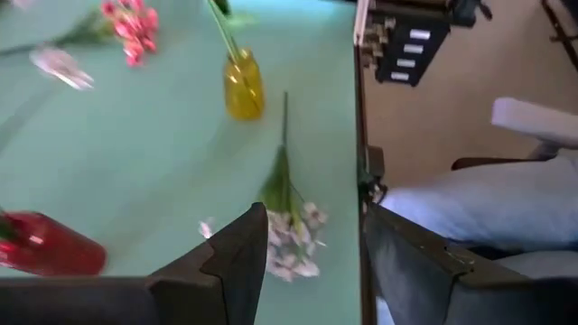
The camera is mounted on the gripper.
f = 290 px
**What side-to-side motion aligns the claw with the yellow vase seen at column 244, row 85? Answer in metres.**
0.081 metres left

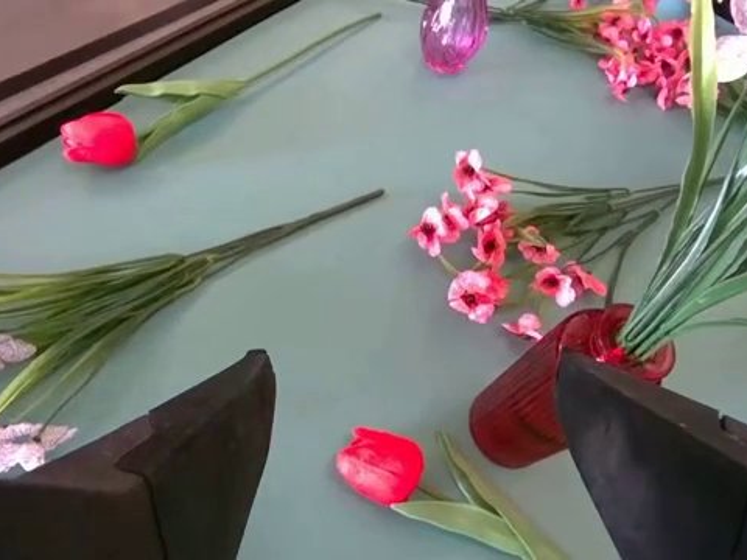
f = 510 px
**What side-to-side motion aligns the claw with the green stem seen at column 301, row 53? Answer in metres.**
0.078 metres left

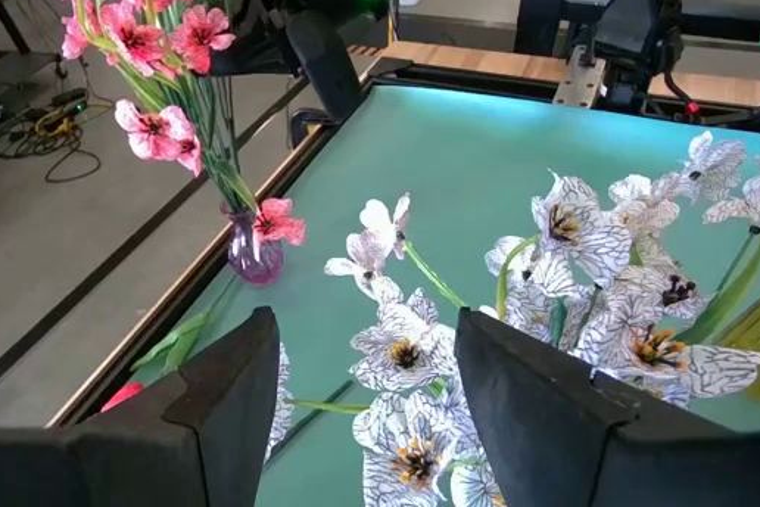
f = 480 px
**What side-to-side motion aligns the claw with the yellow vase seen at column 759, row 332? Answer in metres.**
0.326 metres right

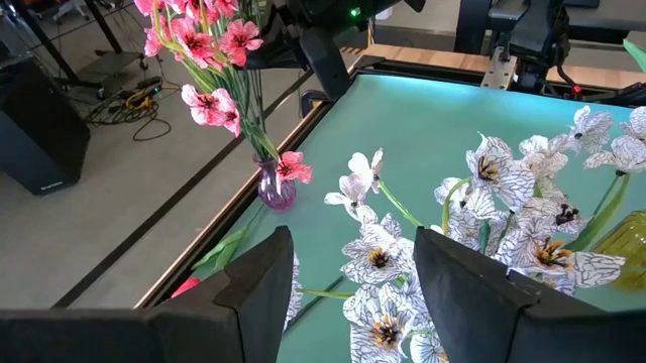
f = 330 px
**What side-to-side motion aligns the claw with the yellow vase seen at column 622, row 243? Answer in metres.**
0.326 metres right

